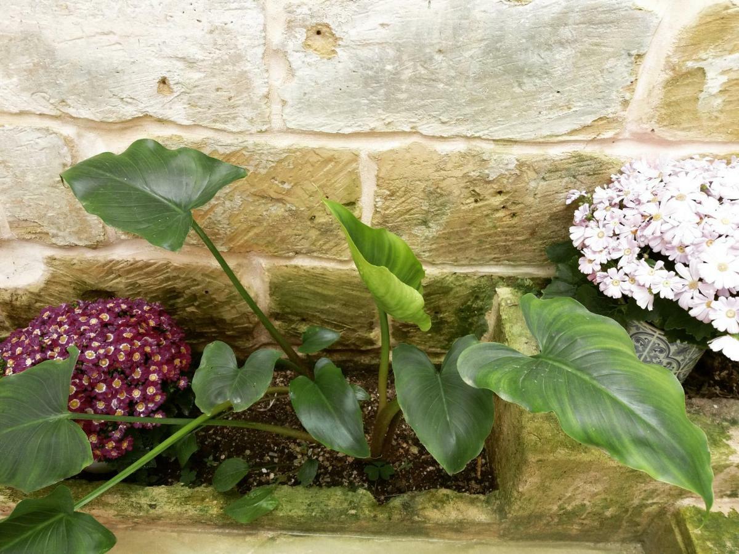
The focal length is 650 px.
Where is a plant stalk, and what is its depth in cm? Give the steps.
Position in the image: (185, 422)
Opposite edges: (71, 413), (313, 438)
Apparent size = √((313 - 71)² + (438 - 413)²) = 243 px
Actual size ≈ 34.3 cm
Depth = focal length × actual size / apparent size = 650 × 34.3 / 243 = 91.7 cm
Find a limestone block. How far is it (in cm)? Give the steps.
Position in the image: (481, 200)
Opposite edges: (374, 205), (609, 181)
Apparent size = √((609 - 374)² + (205 - 181)²) = 236 px
Actual size ≈ 34.0 cm
Depth = focal length × actual size / apparent size = 650 × 34.0 / 236 = 93.6 cm
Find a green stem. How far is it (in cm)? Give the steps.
Position in the image: (251, 302)
Opposite edges: (192, 222), (309, 376)
Apparent size = √((309 - 192)² + (376 - 222)²) = 193 px
Actual size ≈ 27.3 cm
Depth = focal length × actual size / apparent size = 650 × 27.3 / 193 = 91.9 cm
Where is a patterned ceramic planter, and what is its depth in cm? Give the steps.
Position in the image: (662, 349)
Opposite edges: (625, 328), (694, 366)
Apparent size = √((694 - 625)² + (366 - 328)²) = 79 px
Actual size ≈ 10.4 cm
Depth = focal length × actual size / apparent size = 650 × 10.4 / 79 = 85.6 cm
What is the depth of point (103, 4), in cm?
79.3
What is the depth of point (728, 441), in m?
0.842
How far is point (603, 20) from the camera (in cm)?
78.6
